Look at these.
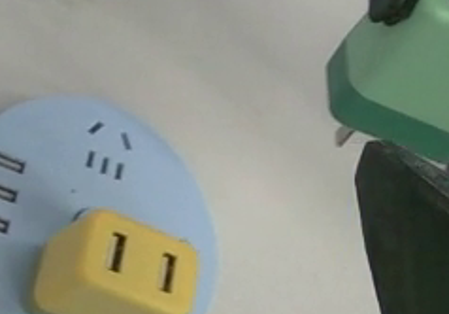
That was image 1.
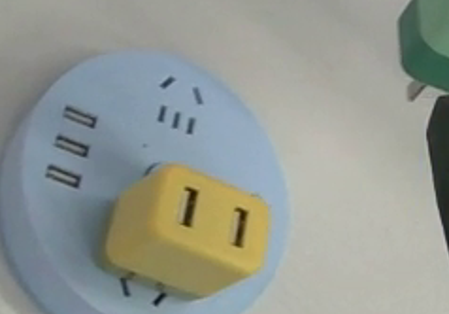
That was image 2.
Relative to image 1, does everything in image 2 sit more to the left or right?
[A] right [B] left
A

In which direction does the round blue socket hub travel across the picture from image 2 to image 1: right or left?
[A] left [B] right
A

